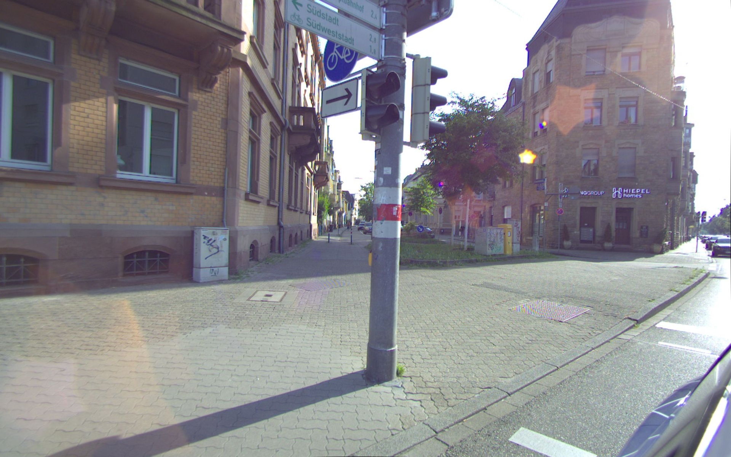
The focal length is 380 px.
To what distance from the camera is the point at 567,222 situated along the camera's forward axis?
27.3 metres

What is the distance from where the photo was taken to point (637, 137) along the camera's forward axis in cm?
2630

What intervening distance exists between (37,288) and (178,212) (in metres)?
2.47

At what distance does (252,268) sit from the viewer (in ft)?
30.6

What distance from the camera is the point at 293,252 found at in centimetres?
1460

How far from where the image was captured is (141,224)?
7023mm

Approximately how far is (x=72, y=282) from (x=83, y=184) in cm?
157

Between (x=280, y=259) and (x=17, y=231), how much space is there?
664 centimetres

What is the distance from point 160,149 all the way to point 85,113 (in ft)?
8.34

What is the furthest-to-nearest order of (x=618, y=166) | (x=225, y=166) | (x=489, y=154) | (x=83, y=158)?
(x=618, y=166), (x=489, y=154), (x=225, y=166), (x=83, y=158)

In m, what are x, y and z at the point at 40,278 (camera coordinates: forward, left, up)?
(5.99, 5.06, -0.83)

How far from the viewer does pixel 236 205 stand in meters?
8.49

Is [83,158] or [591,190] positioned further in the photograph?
[591,190]

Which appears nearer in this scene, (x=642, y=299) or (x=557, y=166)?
(x=642, y=299)

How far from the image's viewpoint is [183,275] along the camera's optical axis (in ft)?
24.7

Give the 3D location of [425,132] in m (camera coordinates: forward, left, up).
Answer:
(3.75, -0.65, 0.87)

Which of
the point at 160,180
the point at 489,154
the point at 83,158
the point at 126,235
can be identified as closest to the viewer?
the point at 83,158

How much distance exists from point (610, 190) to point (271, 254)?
2529cm

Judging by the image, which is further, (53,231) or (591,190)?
(591,190)

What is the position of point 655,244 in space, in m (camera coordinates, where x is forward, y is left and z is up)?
(25.72, -20.06, -1.34)

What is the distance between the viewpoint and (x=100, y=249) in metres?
6.51

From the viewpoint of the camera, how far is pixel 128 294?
6.07 meters

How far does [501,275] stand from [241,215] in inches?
261
